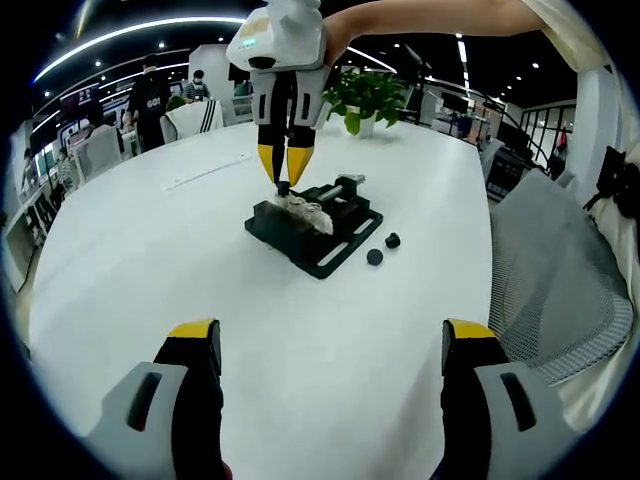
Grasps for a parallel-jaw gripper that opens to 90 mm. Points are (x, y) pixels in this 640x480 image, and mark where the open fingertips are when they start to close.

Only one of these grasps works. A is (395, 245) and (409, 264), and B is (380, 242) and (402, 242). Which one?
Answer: B

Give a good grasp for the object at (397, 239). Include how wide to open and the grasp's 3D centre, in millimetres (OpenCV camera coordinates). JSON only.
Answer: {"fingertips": [[385, 235], [398, 252]], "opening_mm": 34, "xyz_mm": [81, 15, 260]}

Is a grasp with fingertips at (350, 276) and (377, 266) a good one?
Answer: No

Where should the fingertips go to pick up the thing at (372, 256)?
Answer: [[357, 254], [390, 264]]

